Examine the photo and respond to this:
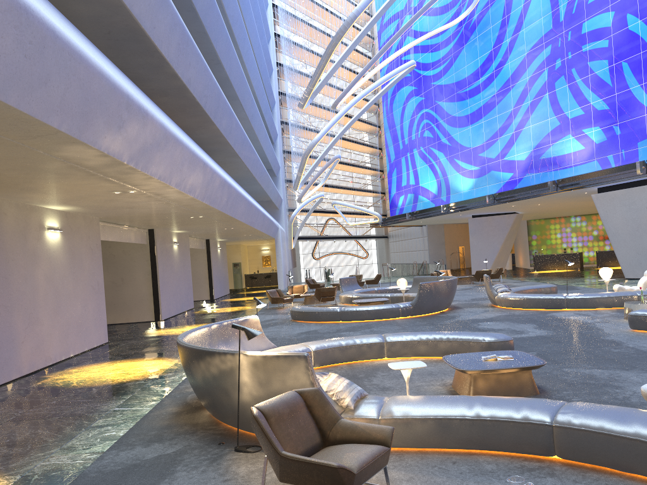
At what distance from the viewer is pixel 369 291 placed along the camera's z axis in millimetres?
24260

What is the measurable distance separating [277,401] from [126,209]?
10802mm

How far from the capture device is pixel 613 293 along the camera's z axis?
14796 millimetres

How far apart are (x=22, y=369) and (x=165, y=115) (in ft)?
18.6

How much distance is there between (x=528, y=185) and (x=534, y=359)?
73.1 feet

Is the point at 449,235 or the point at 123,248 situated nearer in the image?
the point at 123,248

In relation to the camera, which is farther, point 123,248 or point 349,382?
point 123,248

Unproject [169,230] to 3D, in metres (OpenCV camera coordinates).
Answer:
(-6.15, -1.25, 22.30)

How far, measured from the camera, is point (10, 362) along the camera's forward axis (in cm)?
1051

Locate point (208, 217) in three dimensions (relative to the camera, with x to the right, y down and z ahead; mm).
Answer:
(-3669, -1411, 17918)

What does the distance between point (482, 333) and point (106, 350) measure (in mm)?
9279

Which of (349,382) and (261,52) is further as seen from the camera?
(261,52)

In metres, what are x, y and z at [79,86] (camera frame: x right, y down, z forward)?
(-2.63, -1.89, 6.05)

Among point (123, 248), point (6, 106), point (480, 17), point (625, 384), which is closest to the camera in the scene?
point (6, 106)

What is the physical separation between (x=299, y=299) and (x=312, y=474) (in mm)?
23233

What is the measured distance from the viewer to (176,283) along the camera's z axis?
23.3m

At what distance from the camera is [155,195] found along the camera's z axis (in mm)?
11731

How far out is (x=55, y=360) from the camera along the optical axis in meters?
12.3

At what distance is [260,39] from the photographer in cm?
3643

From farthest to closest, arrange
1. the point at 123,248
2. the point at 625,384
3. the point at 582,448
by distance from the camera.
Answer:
the point at 123,248 > the point at 625,384 > the point at 582,448

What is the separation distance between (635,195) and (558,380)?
63.4 ft

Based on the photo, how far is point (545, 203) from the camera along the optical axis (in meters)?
32.3

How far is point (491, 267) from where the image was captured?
123 ft
